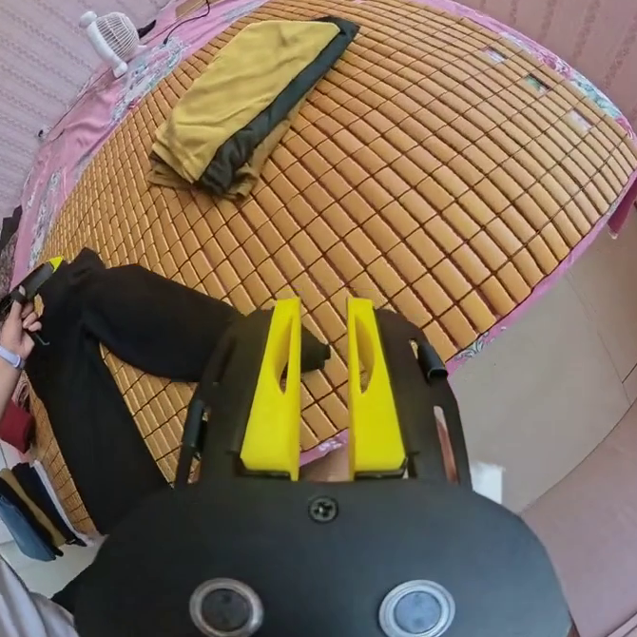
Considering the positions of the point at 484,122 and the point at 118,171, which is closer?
the point at 484,122

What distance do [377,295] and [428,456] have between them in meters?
0.184

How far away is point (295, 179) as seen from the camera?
0.261 m

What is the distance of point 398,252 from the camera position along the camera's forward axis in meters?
0.227

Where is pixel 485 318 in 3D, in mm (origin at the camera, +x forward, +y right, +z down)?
(204, 144, 2)

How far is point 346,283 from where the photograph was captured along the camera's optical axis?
0.795ft

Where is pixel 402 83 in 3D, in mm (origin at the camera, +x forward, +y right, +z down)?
(233, 101, -282)

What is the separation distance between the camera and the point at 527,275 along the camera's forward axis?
0.193 metres

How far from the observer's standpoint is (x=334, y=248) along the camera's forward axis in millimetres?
245

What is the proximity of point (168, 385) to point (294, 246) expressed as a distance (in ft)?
0.767

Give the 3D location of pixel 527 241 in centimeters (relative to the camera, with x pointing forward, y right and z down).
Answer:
(19.3, 19.2, -6.7)

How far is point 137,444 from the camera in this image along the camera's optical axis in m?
0.327

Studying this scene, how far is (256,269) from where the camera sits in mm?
273

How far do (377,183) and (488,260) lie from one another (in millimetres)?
128

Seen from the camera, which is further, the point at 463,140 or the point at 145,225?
the point at 145,225

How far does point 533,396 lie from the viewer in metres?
0.608

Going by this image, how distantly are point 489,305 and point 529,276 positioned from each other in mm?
50

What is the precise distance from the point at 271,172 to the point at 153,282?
19.1 cm

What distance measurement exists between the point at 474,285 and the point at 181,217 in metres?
0.352

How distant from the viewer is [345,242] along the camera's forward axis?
0.795 ft

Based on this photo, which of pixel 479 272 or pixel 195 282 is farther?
pixel 195 282
